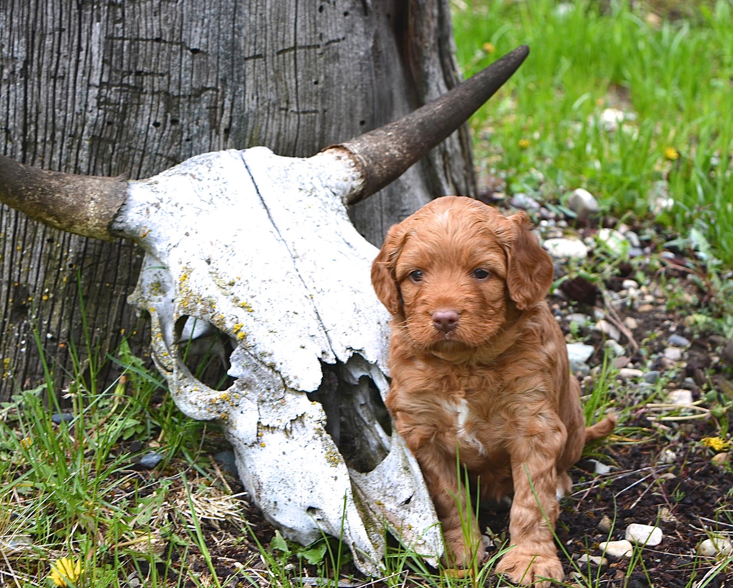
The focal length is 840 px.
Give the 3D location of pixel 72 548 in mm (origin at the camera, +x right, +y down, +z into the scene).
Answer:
(-1126, 974, 3201)

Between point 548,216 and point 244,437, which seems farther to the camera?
point 548,216

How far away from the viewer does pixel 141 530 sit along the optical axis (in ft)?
11.0

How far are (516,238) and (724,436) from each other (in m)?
1.88

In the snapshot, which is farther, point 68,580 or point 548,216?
point 548,216

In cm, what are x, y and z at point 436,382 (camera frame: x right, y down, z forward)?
(28, 35, 327)

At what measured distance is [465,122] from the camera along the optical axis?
206 inches

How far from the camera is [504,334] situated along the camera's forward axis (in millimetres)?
3227

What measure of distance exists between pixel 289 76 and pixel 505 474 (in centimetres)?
221

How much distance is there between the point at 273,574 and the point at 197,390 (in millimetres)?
775

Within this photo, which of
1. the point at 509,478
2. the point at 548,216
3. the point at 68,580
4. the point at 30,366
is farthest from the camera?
the point at 548,216

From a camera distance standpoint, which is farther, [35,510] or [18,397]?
[18,397]

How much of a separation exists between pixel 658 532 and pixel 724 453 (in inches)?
33.0

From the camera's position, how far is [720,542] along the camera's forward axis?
11.2 feet

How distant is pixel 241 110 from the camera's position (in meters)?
4.14

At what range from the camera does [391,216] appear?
486 cm

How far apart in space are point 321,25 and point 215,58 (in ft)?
1.94

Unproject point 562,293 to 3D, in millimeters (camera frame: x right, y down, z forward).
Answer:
(1261, -1, 5367)

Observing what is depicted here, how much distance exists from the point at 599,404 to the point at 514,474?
1.33 m

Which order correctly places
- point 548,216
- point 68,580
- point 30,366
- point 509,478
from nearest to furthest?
point 68,580, point 509,478, point 30,366, point 548,216

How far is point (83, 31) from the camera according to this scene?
12.7 feet

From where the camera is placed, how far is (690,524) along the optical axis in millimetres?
3602

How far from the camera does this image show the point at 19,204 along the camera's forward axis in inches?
138
